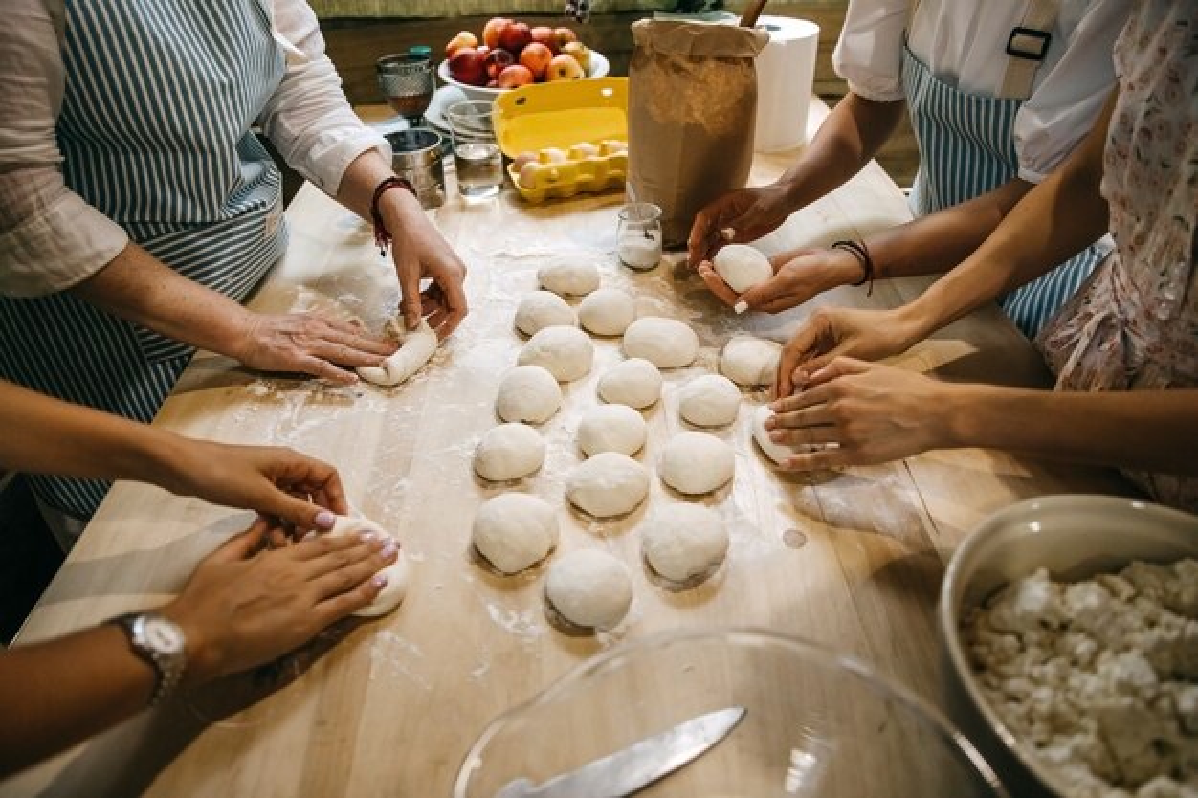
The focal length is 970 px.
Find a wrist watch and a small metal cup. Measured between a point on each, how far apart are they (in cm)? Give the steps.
Wrist watch: at (157, 649), depth ≈ 67.8 cm
Small metal cup: at (420, 163), depth ≈ 130.3 cm
Gap in the image plane ≈ 49.7 cm
Depth gap = 130.3 - 67.8 = 62.5 cm
Total distance = sqrt(gap in the image plane^2 + depth gap^2) = sqrt(49.7^2 + 62.5^2) = 79.9 cm
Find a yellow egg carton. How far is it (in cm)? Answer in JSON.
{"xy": [565, 136], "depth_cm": 147.7}
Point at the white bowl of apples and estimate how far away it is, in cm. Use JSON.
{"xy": [515, 58], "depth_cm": 159.8}
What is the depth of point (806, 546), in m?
0.858
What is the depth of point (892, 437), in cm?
84.7
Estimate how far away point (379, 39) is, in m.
1.890
